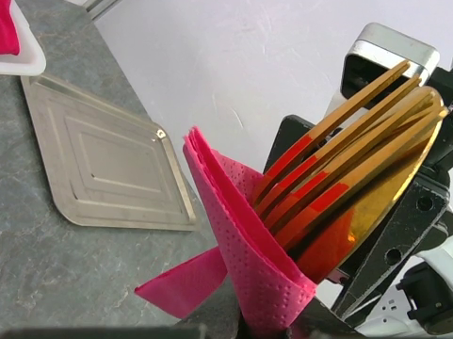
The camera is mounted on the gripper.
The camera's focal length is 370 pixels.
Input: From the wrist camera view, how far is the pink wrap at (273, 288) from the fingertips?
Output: 7 centimetres
